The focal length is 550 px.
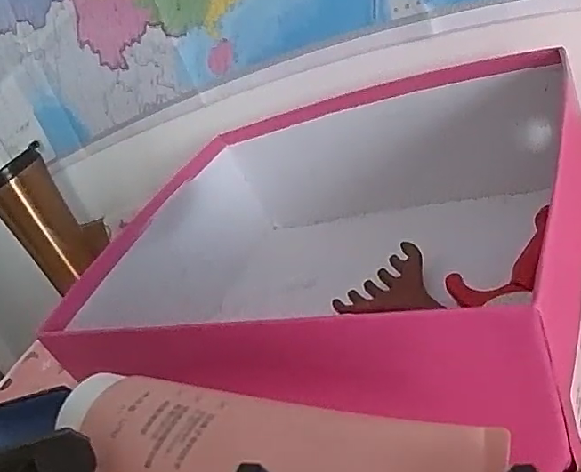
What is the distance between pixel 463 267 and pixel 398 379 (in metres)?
0.173

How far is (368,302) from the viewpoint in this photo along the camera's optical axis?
0.331 metres

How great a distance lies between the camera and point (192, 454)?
0.485 feet

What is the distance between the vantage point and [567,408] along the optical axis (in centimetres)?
16.5

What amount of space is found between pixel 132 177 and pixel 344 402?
0.522 metres

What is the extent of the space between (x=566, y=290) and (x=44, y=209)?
21.77 inches

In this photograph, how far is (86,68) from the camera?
1.926ft

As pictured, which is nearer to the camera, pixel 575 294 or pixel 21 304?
pixel 575 294

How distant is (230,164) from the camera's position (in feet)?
1.571

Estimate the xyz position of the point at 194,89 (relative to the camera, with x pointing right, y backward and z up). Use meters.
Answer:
(-0.097, -0.527, 0.147)

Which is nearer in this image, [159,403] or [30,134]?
[159,403]

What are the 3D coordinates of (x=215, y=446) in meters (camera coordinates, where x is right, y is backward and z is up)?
(-0.022, -0.146, -0.058)

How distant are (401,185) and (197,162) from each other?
0.167 metres

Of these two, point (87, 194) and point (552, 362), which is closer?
point (552, 362)

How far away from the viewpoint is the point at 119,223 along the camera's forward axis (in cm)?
66.0

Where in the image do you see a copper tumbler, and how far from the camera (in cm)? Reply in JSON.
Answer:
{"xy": [36, 219], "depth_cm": 57.3}

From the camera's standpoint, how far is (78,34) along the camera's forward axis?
56.4cm

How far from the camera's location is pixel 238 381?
23.3 cm
